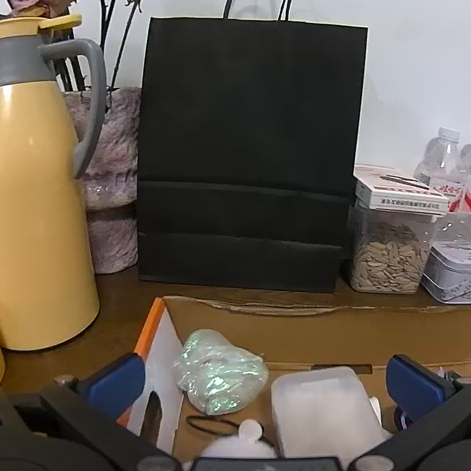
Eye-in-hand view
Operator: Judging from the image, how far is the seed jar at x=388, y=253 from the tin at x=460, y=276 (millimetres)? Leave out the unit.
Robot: 109
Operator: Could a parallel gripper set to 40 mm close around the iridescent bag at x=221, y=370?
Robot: No.
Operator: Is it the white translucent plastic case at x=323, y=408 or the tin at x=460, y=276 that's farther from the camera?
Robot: tin
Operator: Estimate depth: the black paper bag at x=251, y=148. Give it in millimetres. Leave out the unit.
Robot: 406
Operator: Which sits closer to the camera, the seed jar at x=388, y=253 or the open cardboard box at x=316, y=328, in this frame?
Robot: open cardboard box
